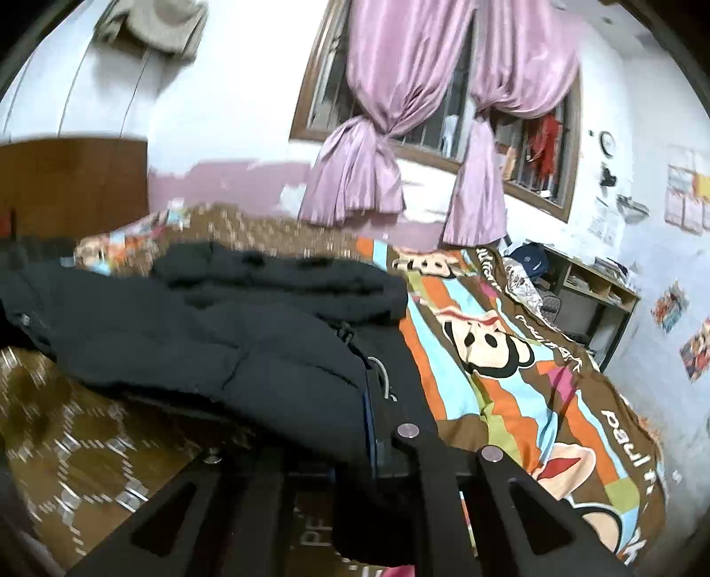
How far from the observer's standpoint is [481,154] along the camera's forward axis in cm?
114.5

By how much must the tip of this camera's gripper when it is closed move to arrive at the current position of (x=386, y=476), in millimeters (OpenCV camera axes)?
(8, 8, -67)

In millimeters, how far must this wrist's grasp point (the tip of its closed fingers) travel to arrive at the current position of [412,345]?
328

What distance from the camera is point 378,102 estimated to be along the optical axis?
3.426ft

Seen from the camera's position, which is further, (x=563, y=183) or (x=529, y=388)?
(x=563, y=183)

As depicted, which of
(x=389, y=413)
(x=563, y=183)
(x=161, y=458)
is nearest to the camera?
(x=389, y=413)

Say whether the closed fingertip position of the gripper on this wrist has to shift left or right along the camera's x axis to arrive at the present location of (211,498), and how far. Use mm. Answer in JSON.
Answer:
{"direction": "left", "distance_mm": 35}

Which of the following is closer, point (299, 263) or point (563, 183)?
point (299, 263)

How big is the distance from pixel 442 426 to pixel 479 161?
4.517 feet

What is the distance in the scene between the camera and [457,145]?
1.213 m

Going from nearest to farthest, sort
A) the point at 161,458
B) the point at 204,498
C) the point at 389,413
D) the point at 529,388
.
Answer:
the point at 204,498 → the point at 389,413 → the point at 161,458 → the point at 529,388

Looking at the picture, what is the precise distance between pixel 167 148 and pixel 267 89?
25.83 inches

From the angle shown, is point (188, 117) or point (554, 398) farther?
point (188, 117)

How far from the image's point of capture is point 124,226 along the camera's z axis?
39.76 inches

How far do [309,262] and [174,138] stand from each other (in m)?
1.373

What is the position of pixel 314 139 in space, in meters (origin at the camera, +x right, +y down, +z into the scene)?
(-0.181, -0.847, 1.160)

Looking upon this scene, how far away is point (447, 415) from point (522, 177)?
162.9 centimetres

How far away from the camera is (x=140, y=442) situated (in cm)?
18.2

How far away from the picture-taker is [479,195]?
1.209 metres

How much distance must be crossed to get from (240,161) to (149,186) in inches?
24.39

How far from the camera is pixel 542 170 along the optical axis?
1222mm

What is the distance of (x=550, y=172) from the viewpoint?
4.000ft

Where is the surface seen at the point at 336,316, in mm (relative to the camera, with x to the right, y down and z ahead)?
(-21, 11, 397)

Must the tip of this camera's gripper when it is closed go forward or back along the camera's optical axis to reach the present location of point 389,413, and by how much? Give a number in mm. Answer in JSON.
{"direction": "back", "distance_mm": 39}

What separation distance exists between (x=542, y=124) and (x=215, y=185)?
195.8cm

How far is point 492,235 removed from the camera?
1.298 metres

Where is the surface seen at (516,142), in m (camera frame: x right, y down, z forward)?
(1.004, -1.009, 1.189)
